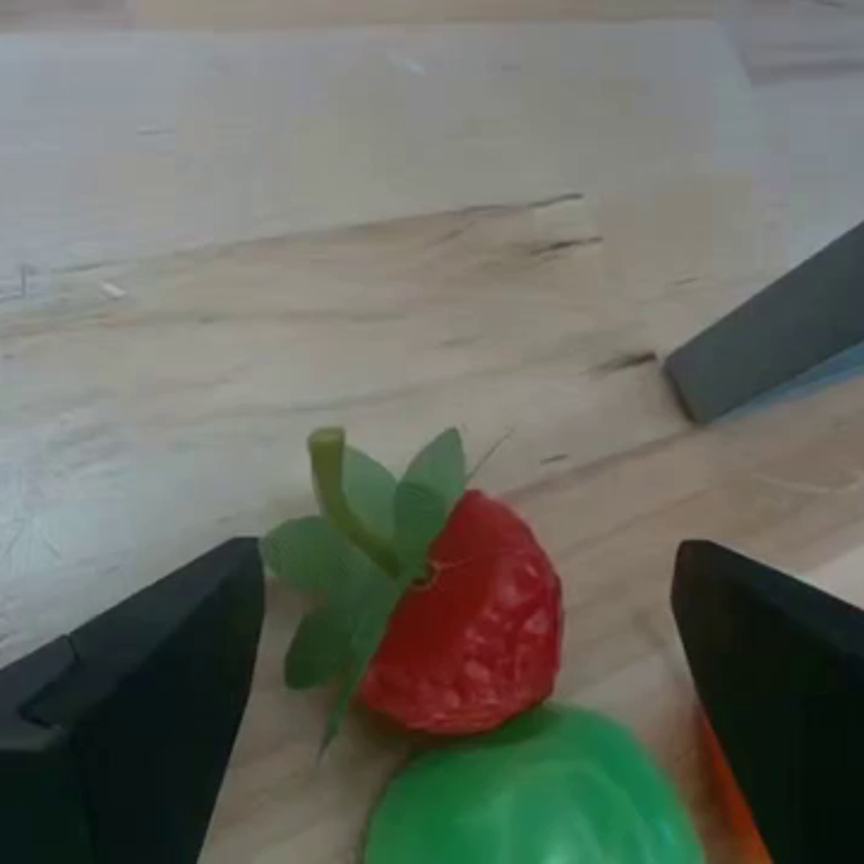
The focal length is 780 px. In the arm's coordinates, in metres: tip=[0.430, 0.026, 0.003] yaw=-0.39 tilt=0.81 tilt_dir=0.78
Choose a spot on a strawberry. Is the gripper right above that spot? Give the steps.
Strawberry: at (459, 615)
Where the gripper would land: (482, 575)
Error right in the picture ≈ -0.010 m
Error up in the picture ≈ -0.008 m
Picture right, in the arm's axes = (cos(yaw), sin(yaw)) = (cos(-0.39), sin(-0.39)) = (0.925, -0.380)
Picture up, in the arm's axes = (-sin(yaw), cos(yaw)) = (0.380, 0.925)
Move = error right · picture right + error up · picture up = -0.010 · (0.925, -0.380) + (-0.008) · (0.380, 0.925) = (-0.012, -0.004) m
New position = tip + move = (0.430, 0.026) + (-0.012, -0.004) = (0.418, 0.022) m
Length of the move = √((-0.012)² + (-0.004)²) = 0.013 m
Lined up (within 0.02 m)? 0.013 < 0.02, so yes
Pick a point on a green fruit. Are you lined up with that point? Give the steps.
Green fruit: at (531, 793)
Where the gripper would land: (482, 575)
Error right in the picture ≈ 0.004 m
Error up in the picture ≈ -0.029 m
Picture right, in the arm's axes = (cos(yaw), sin(yaw)) = (cos(-0.39), sin(-0.39)) = (0.925, -0.380)
Picture up, in the arm's axes = (-sin(yaw), cos(yaw)) = (0.380, 0.925)
Move = error right · picture right + error up · picture up = 0.004 · (0.925, -0.380) + (-0.029) · (0.380, 0.925) = (-0.007, -0.028) m
New position = tip + move = (0.430, 0.026) + (-0.007, -0.028) = (0.423, -0.002) m
Length of the move = √((-0.007)² + (-0.028)²) = 0.029 m
Lined up (within 0.02 m)? 0.029 ≥ 0.02, so no
